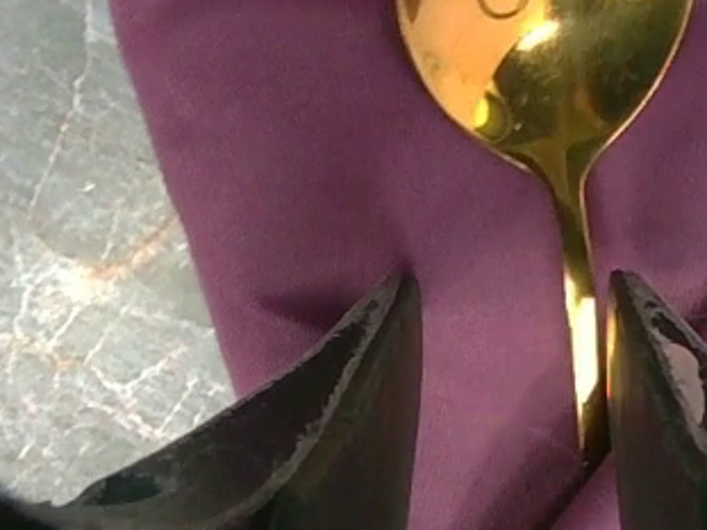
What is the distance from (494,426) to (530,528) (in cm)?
2.3

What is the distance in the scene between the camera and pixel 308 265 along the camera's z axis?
5.94 inches

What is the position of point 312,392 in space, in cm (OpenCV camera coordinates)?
(-0.4, 1.2, 10.1)

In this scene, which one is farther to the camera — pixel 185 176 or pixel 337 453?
pixel 185 176

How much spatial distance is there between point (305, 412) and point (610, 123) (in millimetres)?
68

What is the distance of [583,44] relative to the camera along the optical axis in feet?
0.43

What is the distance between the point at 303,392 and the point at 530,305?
6.7 centimetres

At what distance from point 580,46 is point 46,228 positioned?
8.1cm

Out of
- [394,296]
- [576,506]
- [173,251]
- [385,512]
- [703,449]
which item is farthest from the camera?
[576,506]

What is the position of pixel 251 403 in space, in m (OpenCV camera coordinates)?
(-0.009, 0.013, 0.101)

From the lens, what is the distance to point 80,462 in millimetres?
173

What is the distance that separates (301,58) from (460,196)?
32 mm

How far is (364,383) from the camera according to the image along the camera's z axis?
0.10 metres

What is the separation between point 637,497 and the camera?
0.344ft

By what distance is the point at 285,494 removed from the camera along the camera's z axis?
75mm

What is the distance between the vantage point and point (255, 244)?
0.15m

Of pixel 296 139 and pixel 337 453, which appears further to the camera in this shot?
pixel 296 139

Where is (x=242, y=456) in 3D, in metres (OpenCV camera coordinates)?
(-0.009, 0.016, 0.087)

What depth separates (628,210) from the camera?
150 millimetres

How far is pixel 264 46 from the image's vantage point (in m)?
0.13

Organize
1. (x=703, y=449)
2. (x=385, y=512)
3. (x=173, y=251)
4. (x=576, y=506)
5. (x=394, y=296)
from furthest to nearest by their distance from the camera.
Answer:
1. (x=576, y=506)
2. (x=173, y=251)
3. (x=394, y=296)
4. (x=385, y=512)
5. (x=703, y=449)

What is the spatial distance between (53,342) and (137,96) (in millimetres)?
44

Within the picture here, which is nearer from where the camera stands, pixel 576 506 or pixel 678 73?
pixel 678 73
